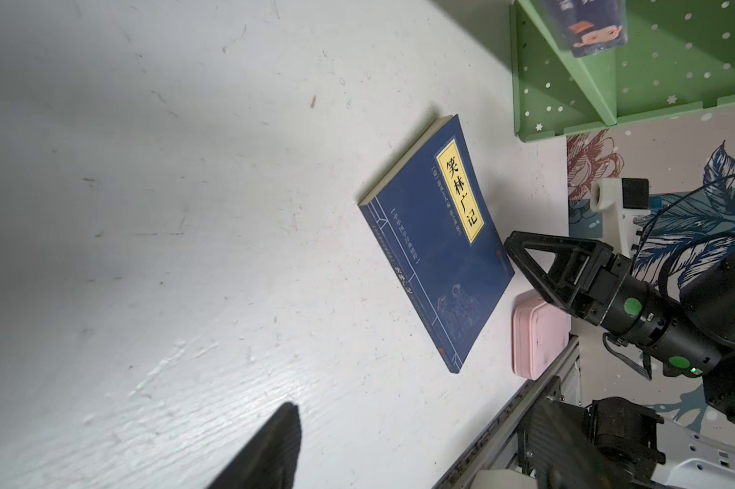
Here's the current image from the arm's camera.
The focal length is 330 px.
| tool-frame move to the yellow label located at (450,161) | Right 3.6 centimetres; up 0.6 centimetres; forward 22.7 centimetres. |
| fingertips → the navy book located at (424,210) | 18.5 centimetres. |
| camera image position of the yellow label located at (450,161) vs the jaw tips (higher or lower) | Higher. |
